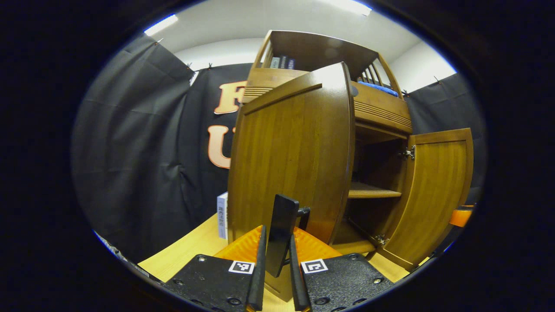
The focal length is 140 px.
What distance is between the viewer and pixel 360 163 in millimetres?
621

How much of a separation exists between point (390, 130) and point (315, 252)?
43.4 cm

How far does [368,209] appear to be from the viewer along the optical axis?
19.24 inches

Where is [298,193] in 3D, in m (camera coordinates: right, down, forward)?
(0.028, 0.049, 0.162)

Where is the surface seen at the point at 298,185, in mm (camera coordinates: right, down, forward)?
(28, 37, 165)

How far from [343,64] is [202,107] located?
1064 mm

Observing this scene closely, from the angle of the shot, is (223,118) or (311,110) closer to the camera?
(311,110)

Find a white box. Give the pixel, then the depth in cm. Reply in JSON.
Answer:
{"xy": [222, 214], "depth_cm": 52.0}

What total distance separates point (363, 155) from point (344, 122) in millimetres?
624

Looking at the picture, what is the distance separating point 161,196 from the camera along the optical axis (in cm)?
65.7

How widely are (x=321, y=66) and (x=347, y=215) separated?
1.010 metres

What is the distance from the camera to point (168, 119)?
0.726 m

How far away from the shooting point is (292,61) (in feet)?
1.673

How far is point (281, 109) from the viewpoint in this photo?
8.39 inches

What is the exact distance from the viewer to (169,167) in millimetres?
750

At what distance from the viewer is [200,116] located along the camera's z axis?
2.962ft

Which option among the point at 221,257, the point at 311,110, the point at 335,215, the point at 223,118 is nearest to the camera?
the point at 221,257

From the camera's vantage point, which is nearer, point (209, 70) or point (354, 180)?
point (354, 180)
